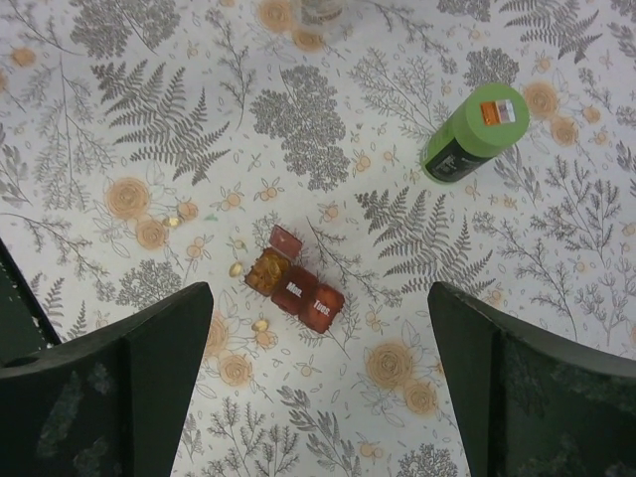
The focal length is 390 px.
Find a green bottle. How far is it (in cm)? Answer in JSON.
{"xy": [491, 119], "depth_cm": 28.4}
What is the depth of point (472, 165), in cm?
32.6
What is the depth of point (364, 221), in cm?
37.7
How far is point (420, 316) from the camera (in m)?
0.369
